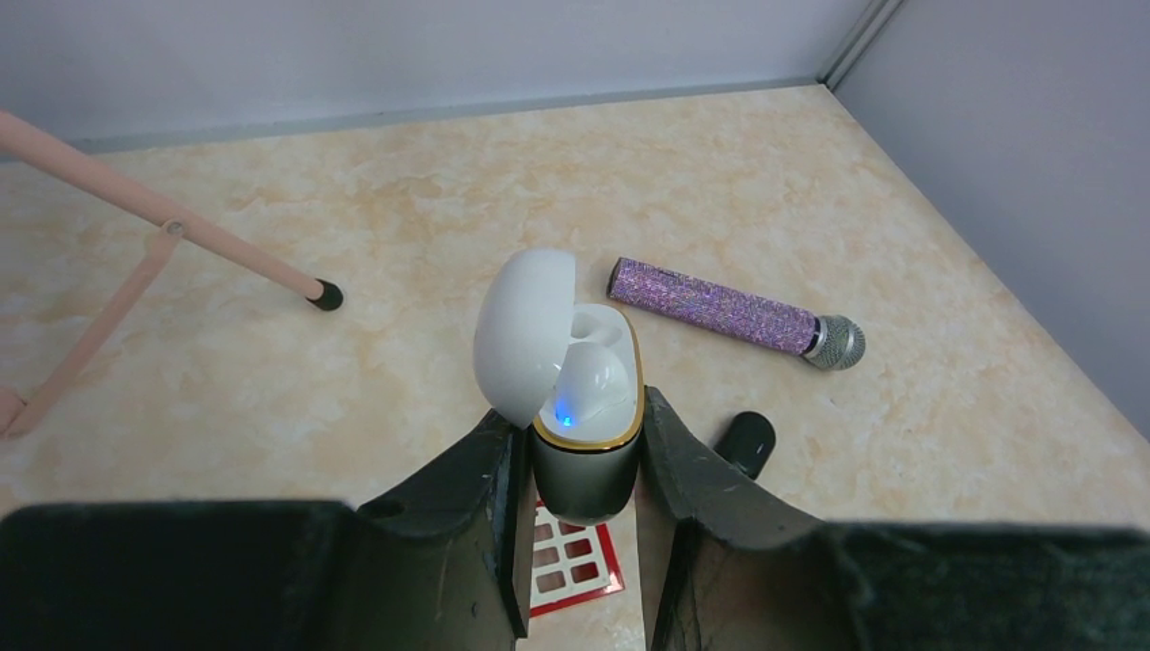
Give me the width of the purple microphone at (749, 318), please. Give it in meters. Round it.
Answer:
0.04 meters.
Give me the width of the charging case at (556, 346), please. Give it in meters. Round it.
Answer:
0.03 meters.
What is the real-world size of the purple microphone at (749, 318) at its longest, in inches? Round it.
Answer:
9 inches.
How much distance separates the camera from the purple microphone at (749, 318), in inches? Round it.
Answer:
20 inches.
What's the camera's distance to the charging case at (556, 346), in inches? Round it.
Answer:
4 inches.
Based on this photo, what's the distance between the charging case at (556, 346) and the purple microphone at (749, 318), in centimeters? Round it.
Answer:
42 centimeters.
